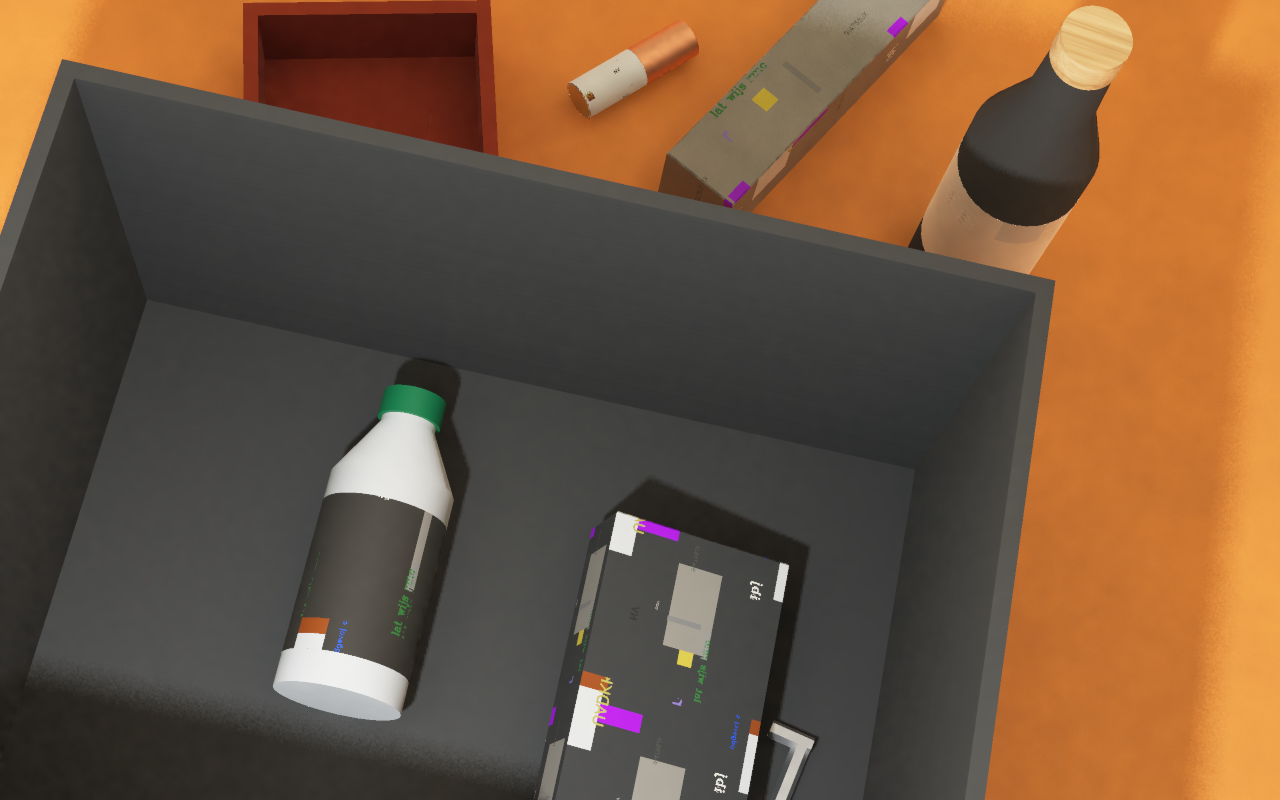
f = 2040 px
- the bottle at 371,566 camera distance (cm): 90.3
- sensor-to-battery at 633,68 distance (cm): 105.1
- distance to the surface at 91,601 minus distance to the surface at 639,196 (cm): 14.2
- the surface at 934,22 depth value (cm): 110.1
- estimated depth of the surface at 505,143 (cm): 105.1
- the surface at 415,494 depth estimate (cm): 92.0
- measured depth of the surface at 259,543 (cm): 96.1
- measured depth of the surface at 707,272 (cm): 84.6
